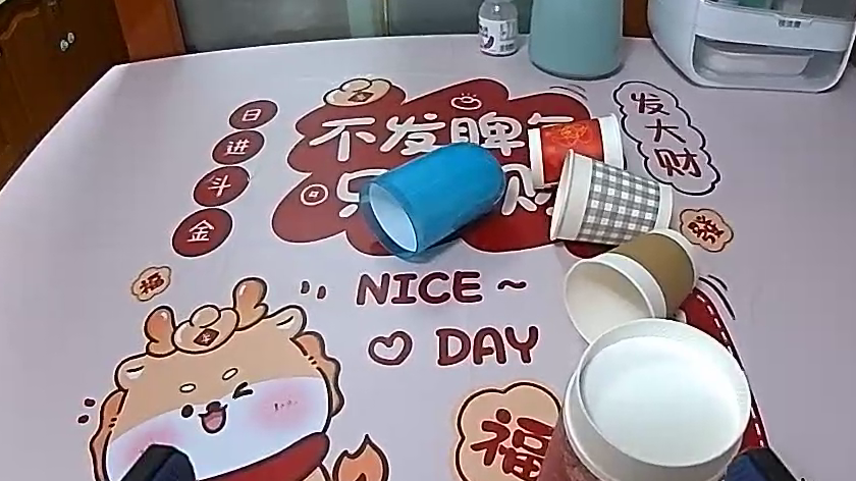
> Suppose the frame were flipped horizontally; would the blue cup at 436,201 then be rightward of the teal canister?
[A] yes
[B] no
A
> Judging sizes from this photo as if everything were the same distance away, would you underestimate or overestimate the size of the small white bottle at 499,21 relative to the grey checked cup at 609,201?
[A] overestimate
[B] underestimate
B
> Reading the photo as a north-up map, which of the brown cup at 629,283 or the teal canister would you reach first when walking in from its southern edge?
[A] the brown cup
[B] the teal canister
A
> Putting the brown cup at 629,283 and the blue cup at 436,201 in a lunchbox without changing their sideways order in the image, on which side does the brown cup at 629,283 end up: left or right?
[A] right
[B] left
A
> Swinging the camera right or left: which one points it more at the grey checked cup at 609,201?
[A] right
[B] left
A
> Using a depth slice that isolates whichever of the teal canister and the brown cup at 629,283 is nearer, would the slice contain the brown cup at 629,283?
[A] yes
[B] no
A
